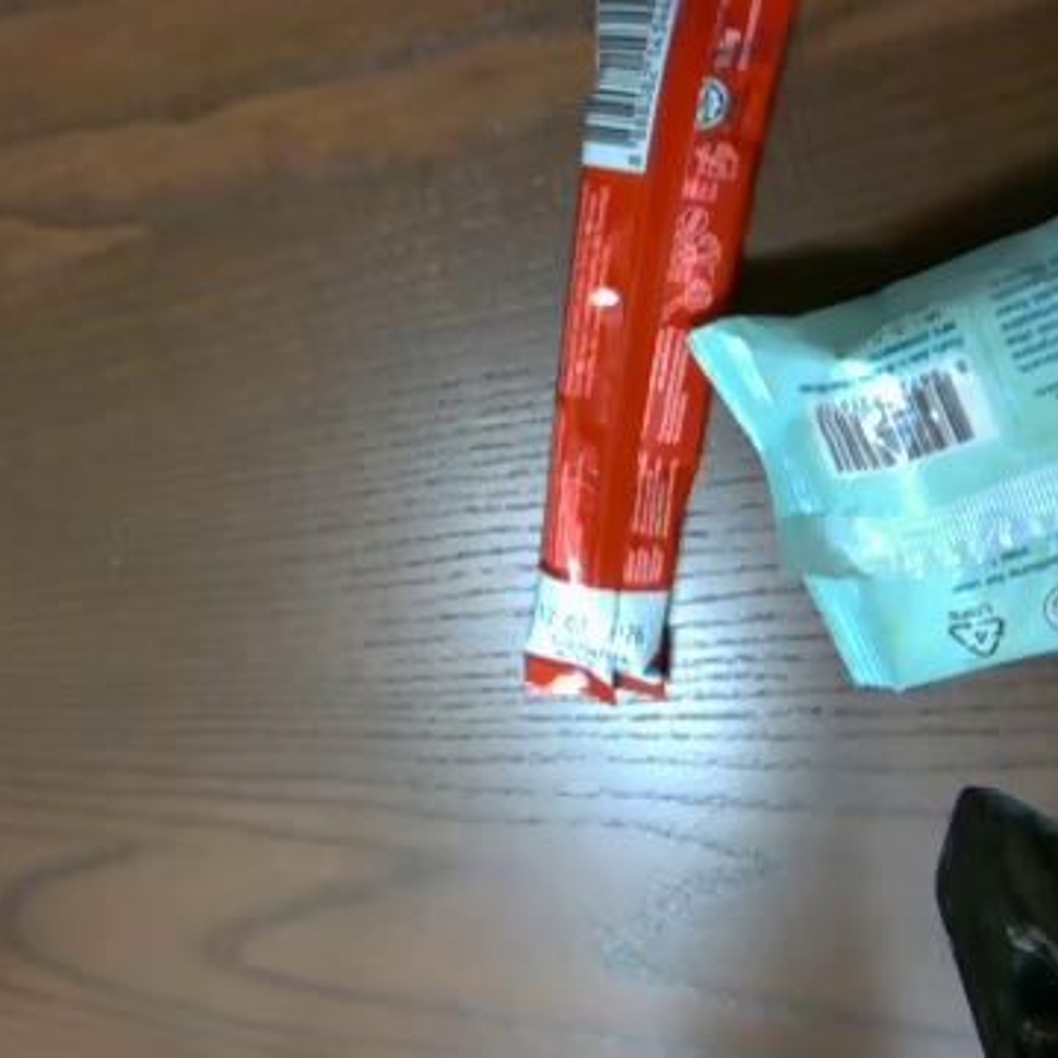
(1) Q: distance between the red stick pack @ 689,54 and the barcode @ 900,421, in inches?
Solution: 2.8 inches
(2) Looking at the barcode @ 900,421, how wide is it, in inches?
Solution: 0.6 inches
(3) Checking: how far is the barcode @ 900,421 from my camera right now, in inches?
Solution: 6.2 inches
